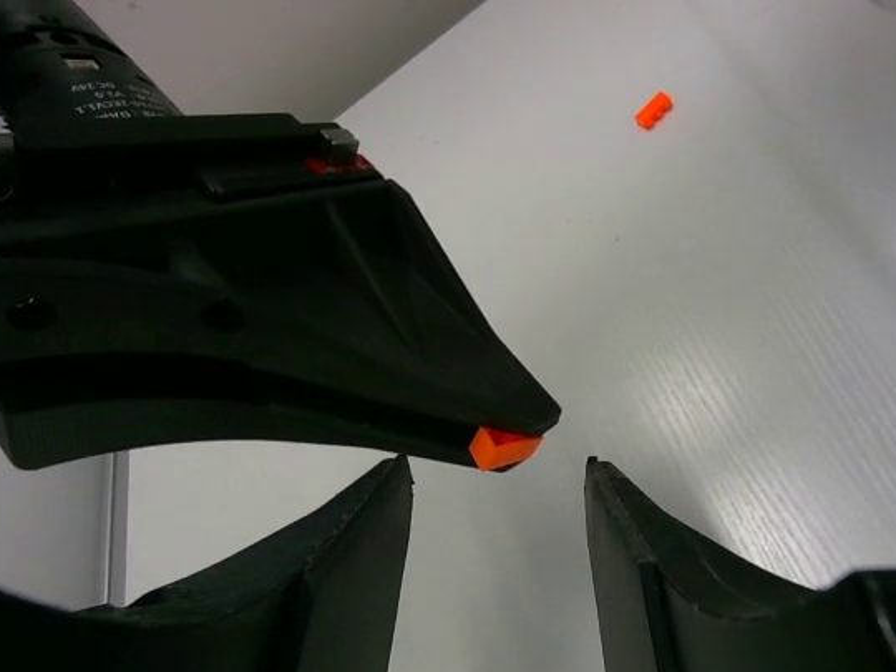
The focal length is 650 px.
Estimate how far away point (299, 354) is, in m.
0.148
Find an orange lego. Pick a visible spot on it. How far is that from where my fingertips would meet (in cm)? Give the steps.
Where the fingertips would meet: at (496, 480), depth ≈ 14.9 cm
Orange lego: at (661, 103), depth ≈ 42.1 cm
Forward = object depth - fingertip depth = 42.1 - 14.9 = 27.2 cm
Right of the fingertips ≈ 9.5 cm
Down from the fingertips ≈ -21.1 cm
Straight-line distance = √(forward² + right² + down²) = √(27.2² + 9.5² + (-21.1)²) = 35.7 cm
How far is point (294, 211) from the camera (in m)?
0.159
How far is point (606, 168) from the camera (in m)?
0.431
